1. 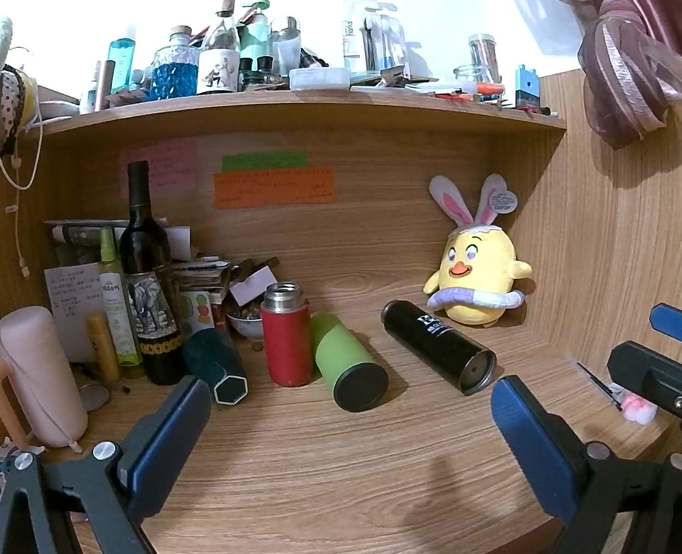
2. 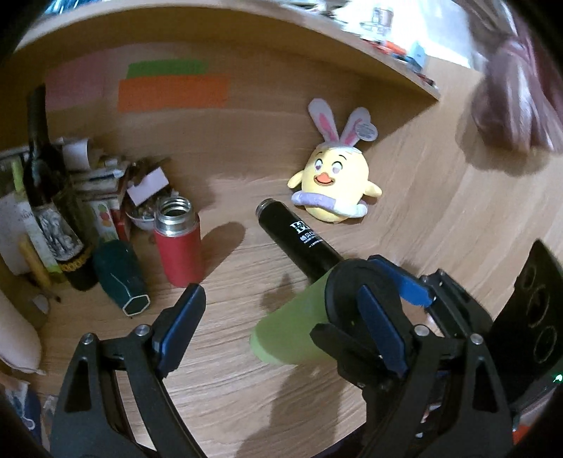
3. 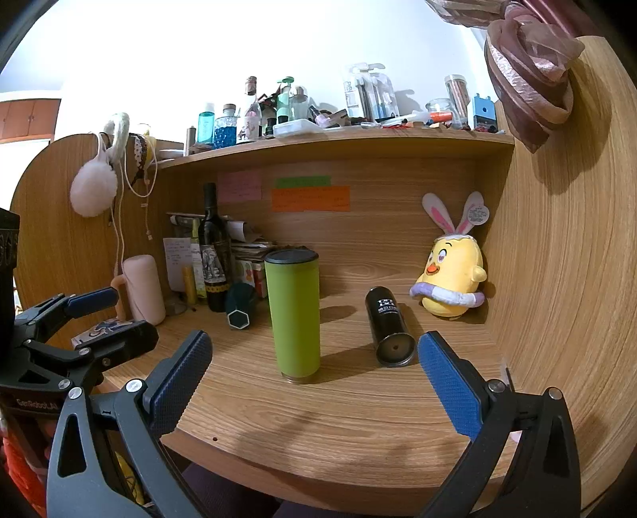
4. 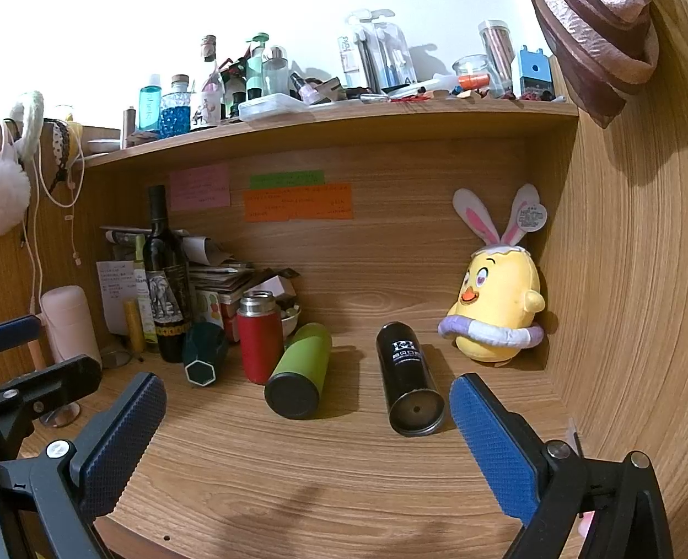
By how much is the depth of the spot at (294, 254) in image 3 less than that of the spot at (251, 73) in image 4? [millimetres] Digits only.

191

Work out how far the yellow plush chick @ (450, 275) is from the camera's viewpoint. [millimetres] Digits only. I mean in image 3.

418

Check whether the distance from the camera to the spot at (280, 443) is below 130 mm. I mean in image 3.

Nope.

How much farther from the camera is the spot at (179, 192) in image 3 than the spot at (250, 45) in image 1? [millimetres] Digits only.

193

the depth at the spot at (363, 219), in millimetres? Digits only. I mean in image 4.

594

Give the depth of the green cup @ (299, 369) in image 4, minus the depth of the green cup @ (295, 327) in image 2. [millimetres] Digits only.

231

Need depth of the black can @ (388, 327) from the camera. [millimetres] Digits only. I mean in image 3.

347

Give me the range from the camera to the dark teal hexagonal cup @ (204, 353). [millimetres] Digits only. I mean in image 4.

440

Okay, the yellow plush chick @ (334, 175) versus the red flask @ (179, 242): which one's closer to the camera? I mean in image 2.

red flask

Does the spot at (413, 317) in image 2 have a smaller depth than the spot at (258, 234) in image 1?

Yep.

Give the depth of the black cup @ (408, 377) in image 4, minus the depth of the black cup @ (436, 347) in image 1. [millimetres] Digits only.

-56

